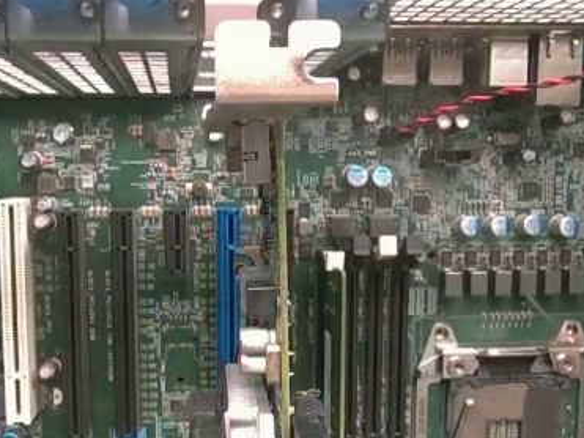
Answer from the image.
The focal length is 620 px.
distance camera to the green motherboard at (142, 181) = 238 mm
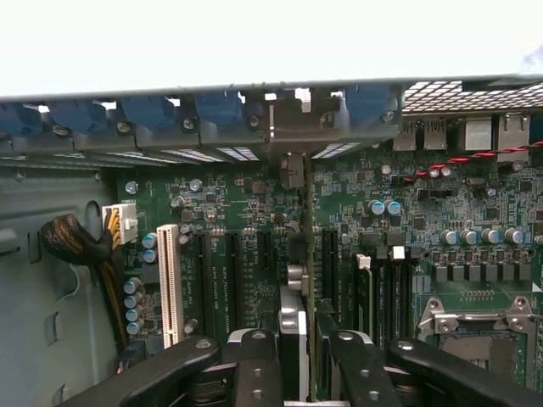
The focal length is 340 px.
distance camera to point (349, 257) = 215 mm
